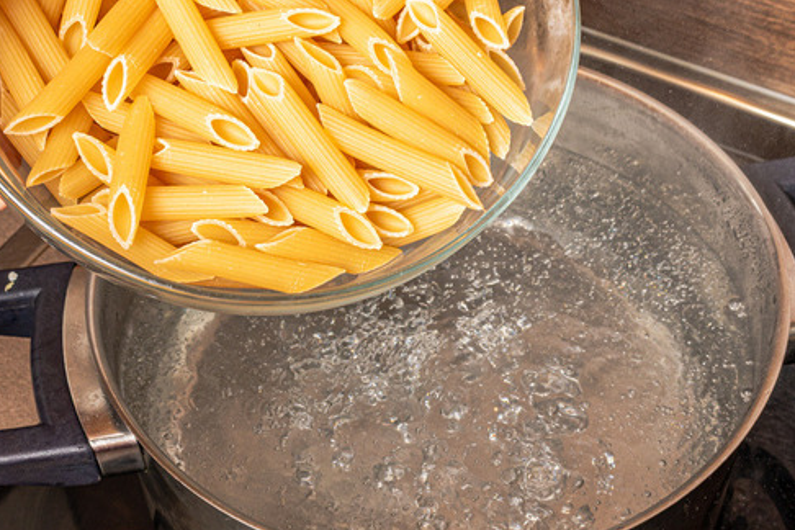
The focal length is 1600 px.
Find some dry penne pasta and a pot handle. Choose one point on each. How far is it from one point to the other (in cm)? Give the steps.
Dry penne pasta: at (251, 267), depth ≈ 45.7 cm
Pot handle: at (48, 373), depth ≈ 46.2 cm
Difference in the image plane ≈ 6.7 cm
Depth difference = 46.2 − 45.7 = 0.5 cm
Total distance = √(difference in the image plane² + depth difference²) = √(6.7² + 0.5²) = 6.7 cm
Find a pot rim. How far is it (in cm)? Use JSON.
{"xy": [753, 413], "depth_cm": 45.1}
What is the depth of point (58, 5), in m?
0.484
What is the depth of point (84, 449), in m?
0.449
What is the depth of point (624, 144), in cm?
57.6
